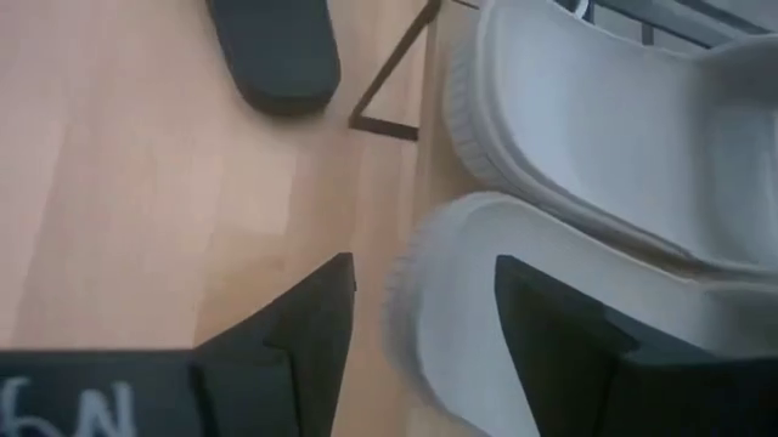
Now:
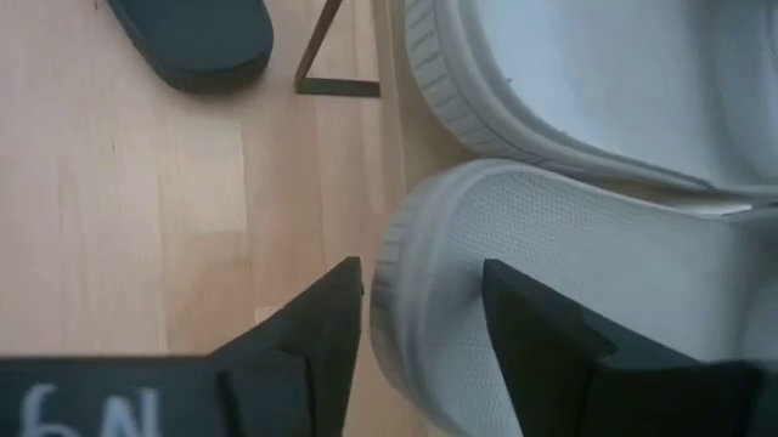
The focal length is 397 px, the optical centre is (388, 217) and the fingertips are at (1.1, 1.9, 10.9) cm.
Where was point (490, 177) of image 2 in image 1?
[494, 205]
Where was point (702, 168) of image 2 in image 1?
[685, 240]
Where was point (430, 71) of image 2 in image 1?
[457, 119]
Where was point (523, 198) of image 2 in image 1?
[520, 227]
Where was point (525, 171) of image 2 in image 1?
[522, 206]
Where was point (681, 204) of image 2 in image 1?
[660, 266]
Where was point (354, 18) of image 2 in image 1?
[409, 74]
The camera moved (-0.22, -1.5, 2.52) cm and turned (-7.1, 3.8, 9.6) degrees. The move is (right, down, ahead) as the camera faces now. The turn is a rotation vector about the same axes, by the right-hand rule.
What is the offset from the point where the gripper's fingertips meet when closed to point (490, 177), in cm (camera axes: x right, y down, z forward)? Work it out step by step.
Match in image 1: (494, 205)
Lens distortion: small
Corrected for the turn = (494, 205) rotated by (7.1, -3.8, -9.6) degrees = (460, 141)
Disparity in y = 141 - 177 = -36 px
Pixels from centre = 141 - 217 = -76 px
Depth = (focal length * move down - pixels from centre * move ahead) / disparity = (397 * (-1.5) - (-76) * 2.52) / (-36) = (-595.5 - (-191.52)) / (-36) = -403.98 / (-36) = 11.2 cm
Right of the camera = (x - centre x) * depth / focal length = (490 - 388) * 11.2 / 397 = 2.9 cm
Down from the camera = (y - centre y) * depth / focal length = (177 - 217) * 11.2 / 397 = -1.1 cm
From the fingertips = (right, down, depth) - fingertips = (2.9, -1.1, 11.2) - (1.1, 1.9, 10.9) = (1.8, -3.0, 0.3) cm
Is that point where the fingertips would close? no
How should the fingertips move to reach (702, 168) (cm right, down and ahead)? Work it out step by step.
Match in image 1: (685, 240)
Lens distortion: small
Corrected for the turn = (685, 240) rotated by (7.1, -3.8, -9.6) degrees = (644, 145)
Disparity in x = 644 - 702 = -58 px
Pixels from centre = 644 - 388 = 256 px
Depth = (focal length * move right - pixels from centre * move ahead) / disparity = (397 * (-0.22) - 256 * 2.52) / (-58) = (-87.34 - 645.12) / (-58) = -732.46 / (-58) = 12.6 cm
Right of the camera = (x - centre x) * depth / focal length = (702 - 388) * 12.6 / 397 = 10.0 cm
Down from the camera = (y - centre y) * depth / focal length = (168 - 217) * 12.6 / 397 = -1.6 cm
From the fingertips = (right, down, depth) - fingertips = (10.0, -1.6, 12.6) - (1.1, 1.9, 10.9) = (8.9, -3.5, 1.7) cm
Is that point where the fingertips would close? no
